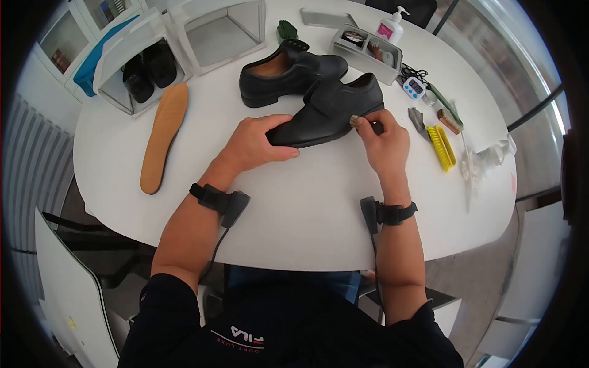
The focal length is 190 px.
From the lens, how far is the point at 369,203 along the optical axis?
1.049ft

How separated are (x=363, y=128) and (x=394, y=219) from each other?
165 mm

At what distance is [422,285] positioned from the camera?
24.7 cm

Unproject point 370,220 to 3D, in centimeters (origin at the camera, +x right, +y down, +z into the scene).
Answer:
(15.4, 8.0, 32.7)

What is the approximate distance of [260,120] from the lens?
0.312 meters

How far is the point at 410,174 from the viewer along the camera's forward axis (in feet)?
1.259

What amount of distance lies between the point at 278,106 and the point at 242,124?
0.425 feet

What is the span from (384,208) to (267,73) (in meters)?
0.382

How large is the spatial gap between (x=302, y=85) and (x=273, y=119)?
0.143m

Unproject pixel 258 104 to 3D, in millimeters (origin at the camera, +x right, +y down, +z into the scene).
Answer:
(-68, -166, 399)

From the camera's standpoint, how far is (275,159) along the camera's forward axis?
0.320 meters

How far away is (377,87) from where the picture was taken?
1.143ft

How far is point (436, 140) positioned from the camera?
1.284 feet

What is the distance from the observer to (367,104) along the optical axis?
0.335m

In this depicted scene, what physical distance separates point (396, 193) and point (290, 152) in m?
0.193

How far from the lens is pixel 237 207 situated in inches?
12.78

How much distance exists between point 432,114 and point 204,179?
0.644 m

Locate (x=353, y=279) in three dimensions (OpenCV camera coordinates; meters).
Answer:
(0.174, 0.275, 0.434)
